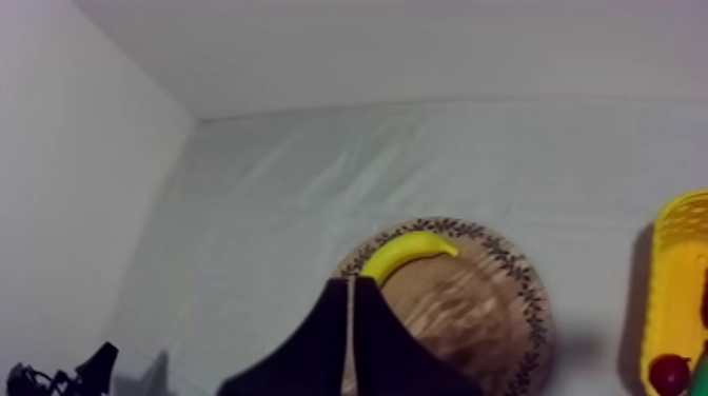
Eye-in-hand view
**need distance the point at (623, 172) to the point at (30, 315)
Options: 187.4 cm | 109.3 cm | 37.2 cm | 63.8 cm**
109.3 cm

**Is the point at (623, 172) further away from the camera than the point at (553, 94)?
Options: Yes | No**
No

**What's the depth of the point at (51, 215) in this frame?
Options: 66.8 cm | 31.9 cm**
66.8 cm

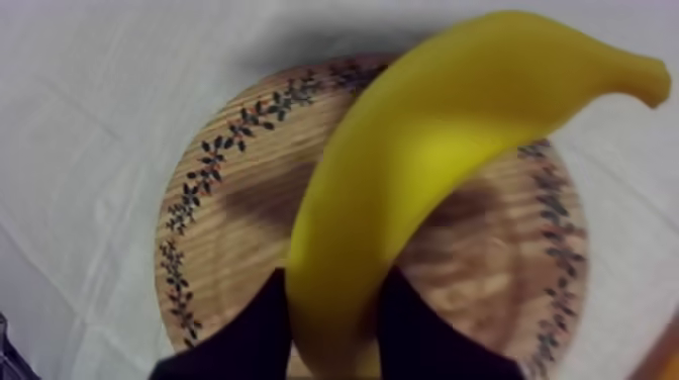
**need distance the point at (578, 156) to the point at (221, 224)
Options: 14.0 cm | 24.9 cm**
24.9 cm

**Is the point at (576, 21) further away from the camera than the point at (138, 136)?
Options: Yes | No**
No

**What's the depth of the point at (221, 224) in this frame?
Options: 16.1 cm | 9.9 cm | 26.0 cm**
26.0 cm

